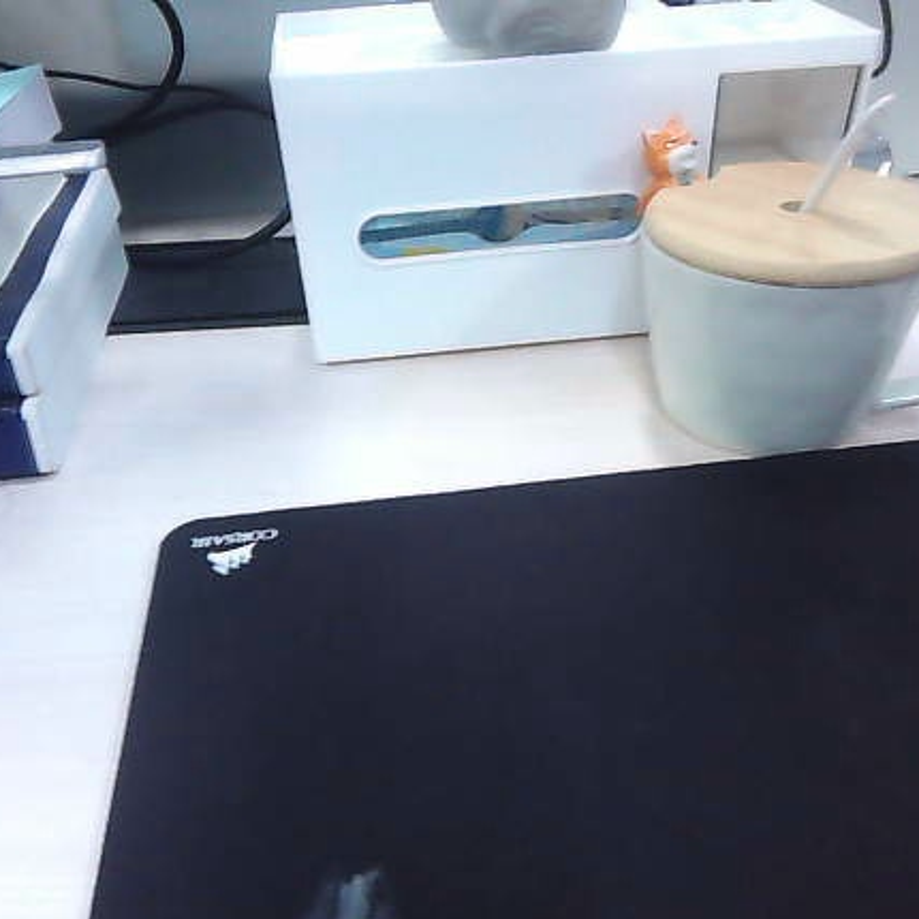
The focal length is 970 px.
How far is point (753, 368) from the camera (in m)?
0.330
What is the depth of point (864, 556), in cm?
30.7
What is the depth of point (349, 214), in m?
0.390
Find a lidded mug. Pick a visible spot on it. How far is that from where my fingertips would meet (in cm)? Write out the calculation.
Where the fingertips would meet: pixel (351, 888), depth: about 9.6 cm
Lidded mug: pixel (796, 308), depth: about 30.9 cm
Ahead = object depth - fingertip depth = 30.9 - 9.6 = 21.3 cm
Right of the fingertips: about 12.1 cm
Down from the fingertips: about -10.1 cm
Total distance = sqrt(ahead^2 + right^2 + down^2) = sqrt(21.3^2 + 12.1^2 + (-10.1)^2) = 26.5 cm
